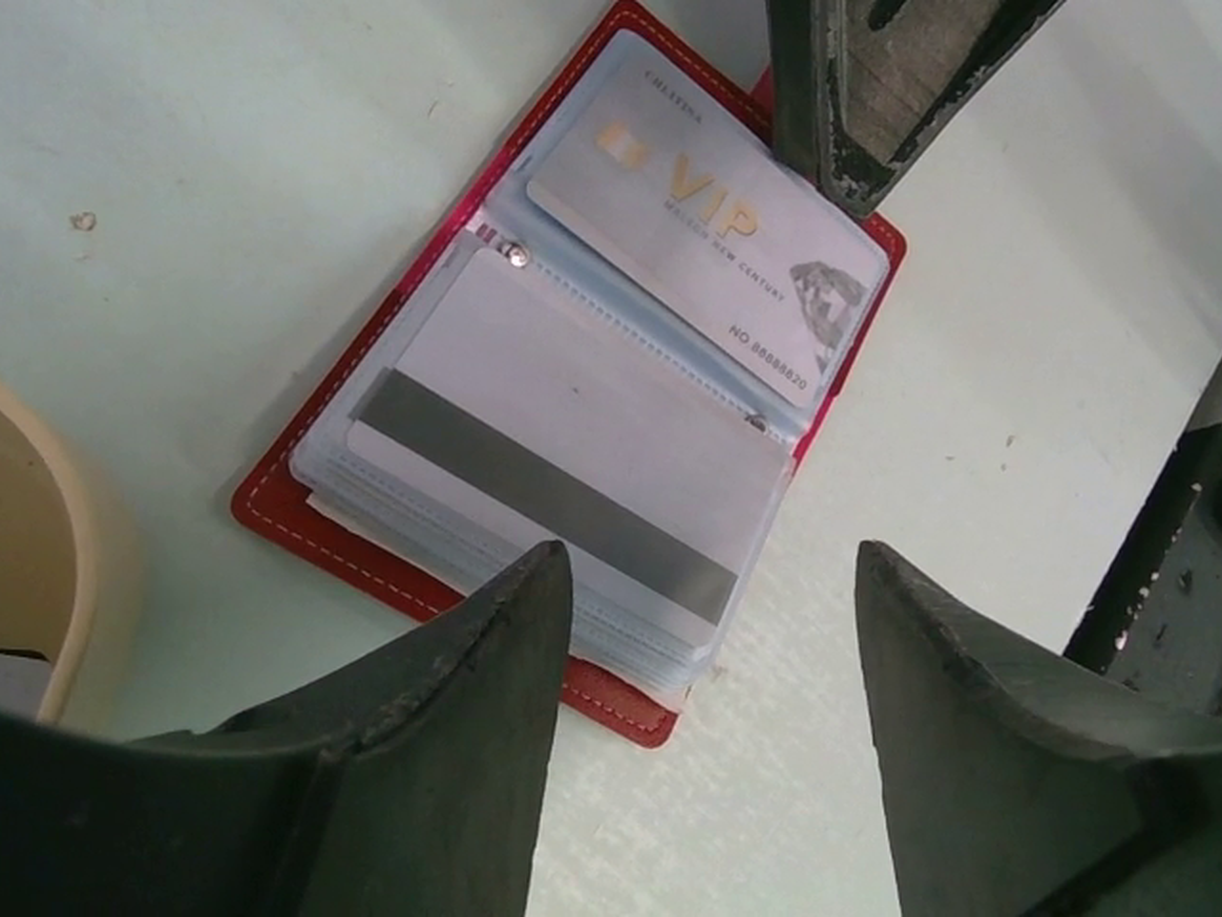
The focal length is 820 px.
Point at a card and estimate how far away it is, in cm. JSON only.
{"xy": [663, 182], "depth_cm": 20.2}
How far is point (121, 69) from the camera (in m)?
0.163
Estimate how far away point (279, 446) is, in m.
0.163
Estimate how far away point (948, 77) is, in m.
0.161
